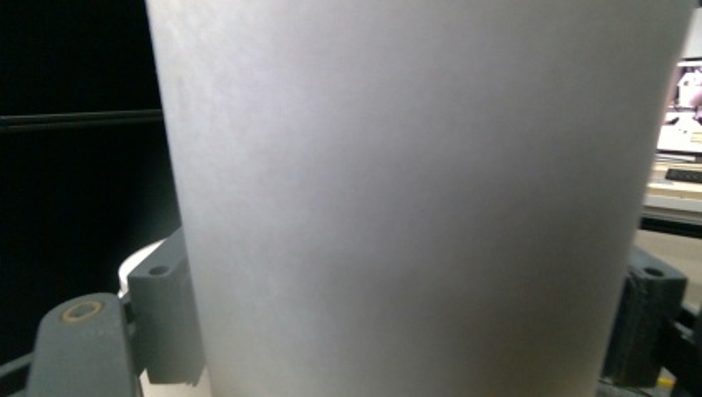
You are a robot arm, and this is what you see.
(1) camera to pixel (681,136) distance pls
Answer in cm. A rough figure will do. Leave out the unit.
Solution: 140
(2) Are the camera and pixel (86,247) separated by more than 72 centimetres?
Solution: yes
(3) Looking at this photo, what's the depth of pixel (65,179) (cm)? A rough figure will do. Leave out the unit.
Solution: 106
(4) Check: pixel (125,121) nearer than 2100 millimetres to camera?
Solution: yes
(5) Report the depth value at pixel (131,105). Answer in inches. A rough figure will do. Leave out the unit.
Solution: 46
